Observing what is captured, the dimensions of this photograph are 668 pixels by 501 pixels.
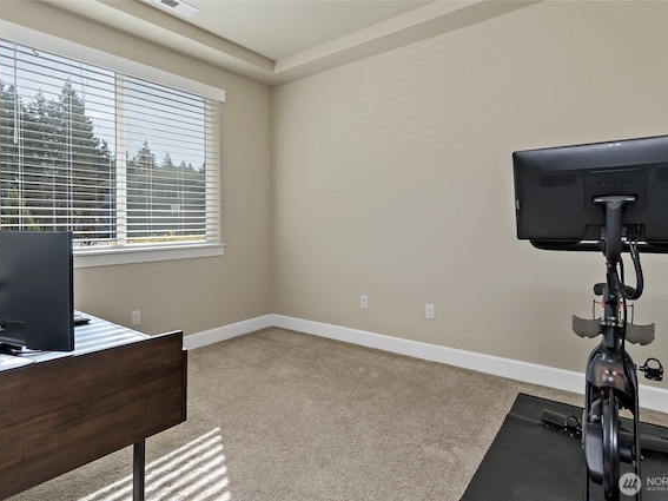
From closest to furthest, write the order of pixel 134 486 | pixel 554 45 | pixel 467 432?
pixel 134 486, pixel 467 432, pixel 554 45

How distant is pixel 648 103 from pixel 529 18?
95 centimetres

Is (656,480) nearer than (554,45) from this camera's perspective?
Yes

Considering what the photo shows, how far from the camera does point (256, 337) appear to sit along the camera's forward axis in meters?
3.91

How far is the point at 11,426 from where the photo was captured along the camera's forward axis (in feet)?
3.73

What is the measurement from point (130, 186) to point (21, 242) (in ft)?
6.69

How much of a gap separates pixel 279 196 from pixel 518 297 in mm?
2545

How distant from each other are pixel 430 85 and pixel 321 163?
1254mm

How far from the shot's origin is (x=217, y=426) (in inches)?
87.5

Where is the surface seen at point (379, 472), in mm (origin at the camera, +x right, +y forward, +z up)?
(209, 1794, -996)

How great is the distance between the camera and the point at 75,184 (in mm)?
2873

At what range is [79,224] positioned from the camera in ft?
9.52

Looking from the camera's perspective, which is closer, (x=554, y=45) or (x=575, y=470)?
(x=575, y=470)

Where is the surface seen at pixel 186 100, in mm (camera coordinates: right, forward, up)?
(-1282, 3553, 1308)

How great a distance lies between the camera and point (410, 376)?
2892mm

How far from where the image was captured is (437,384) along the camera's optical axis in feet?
8.97

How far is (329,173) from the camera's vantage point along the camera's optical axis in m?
3.83

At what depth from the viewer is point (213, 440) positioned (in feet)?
6.81

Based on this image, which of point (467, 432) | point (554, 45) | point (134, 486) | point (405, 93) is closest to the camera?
point (134, 486)

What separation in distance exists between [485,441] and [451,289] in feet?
4.30

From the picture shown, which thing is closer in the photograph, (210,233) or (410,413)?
(410,413)

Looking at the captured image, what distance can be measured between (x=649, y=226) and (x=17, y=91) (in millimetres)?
3365

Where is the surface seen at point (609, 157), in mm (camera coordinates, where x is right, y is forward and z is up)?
(866, 1221, 292)
